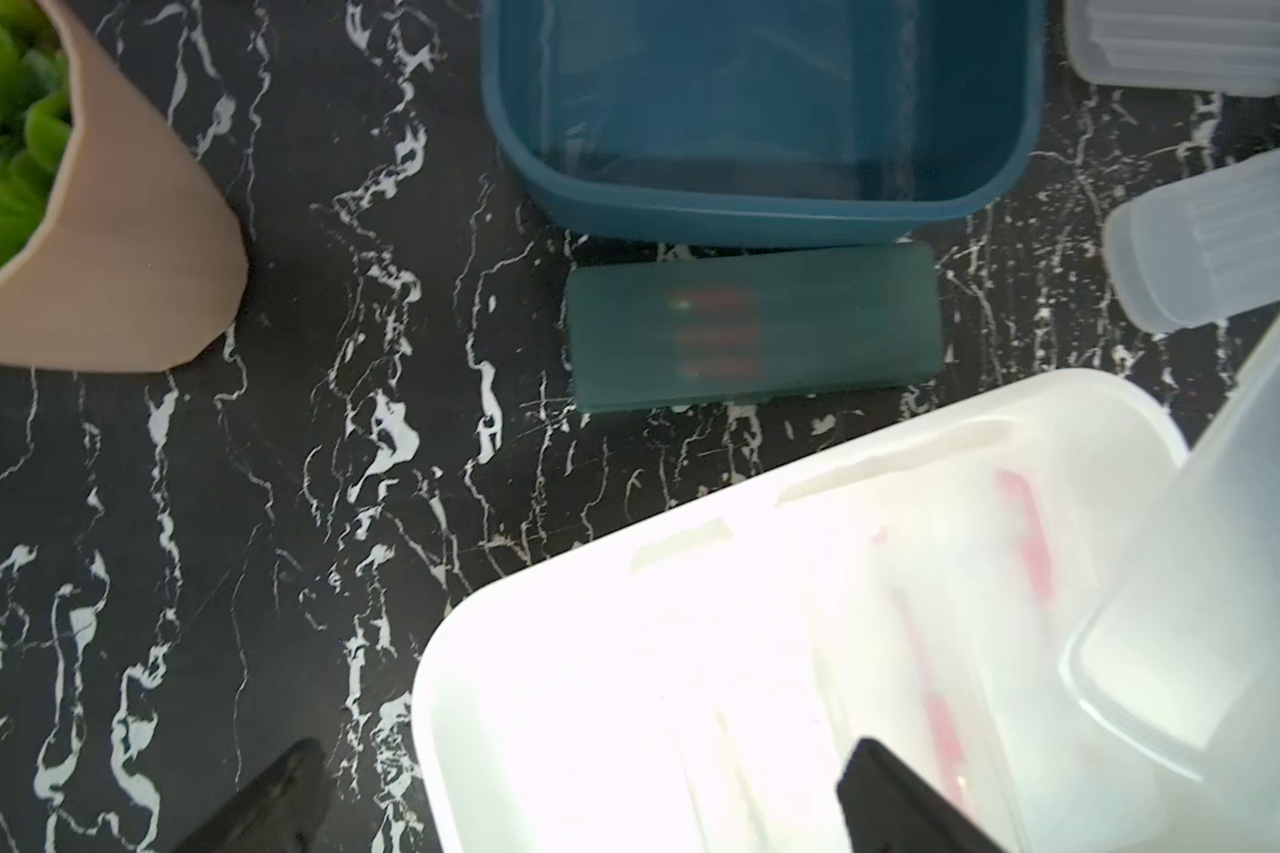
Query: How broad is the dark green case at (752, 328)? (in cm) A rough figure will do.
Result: 7 centimeters.
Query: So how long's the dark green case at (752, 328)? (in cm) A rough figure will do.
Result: 19 centimeters.
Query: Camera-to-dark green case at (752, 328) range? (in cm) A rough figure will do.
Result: 28 centimeters.
